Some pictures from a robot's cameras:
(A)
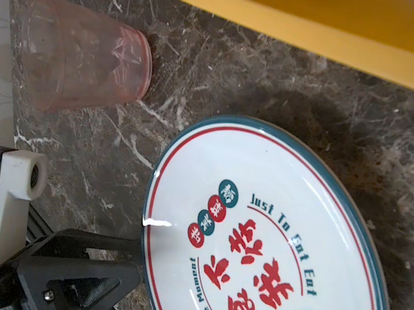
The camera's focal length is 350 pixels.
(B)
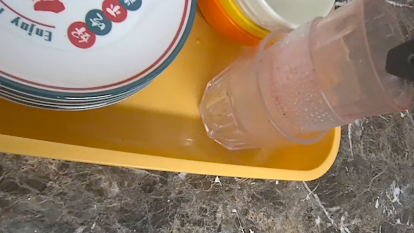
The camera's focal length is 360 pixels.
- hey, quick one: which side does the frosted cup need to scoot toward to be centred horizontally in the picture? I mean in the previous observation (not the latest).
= right
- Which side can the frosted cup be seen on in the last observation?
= right
